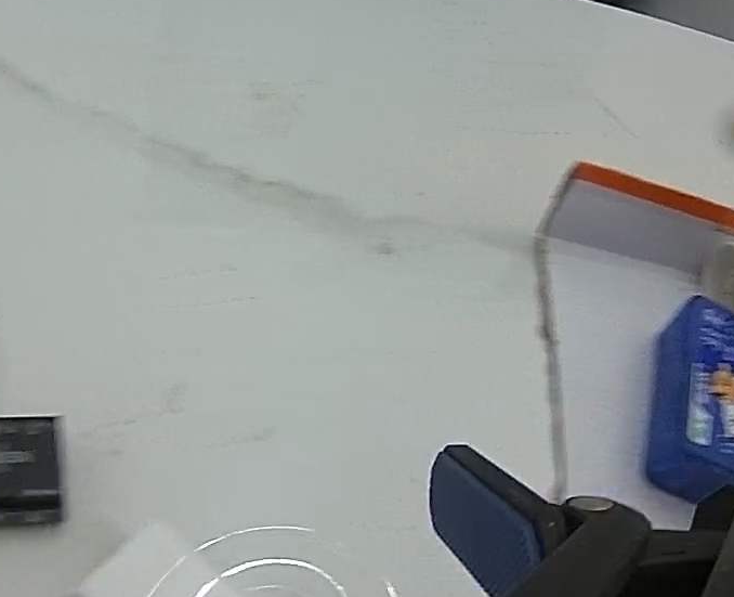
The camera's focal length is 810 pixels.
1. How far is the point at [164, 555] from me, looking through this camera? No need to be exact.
The depth is 24 cm.
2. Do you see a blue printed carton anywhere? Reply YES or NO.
YES
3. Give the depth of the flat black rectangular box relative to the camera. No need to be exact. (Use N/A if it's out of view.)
About 24 cm from the camera.
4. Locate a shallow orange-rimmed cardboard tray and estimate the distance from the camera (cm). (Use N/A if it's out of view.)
[624, 194], 38 cm
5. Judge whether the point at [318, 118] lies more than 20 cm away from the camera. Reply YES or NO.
YES
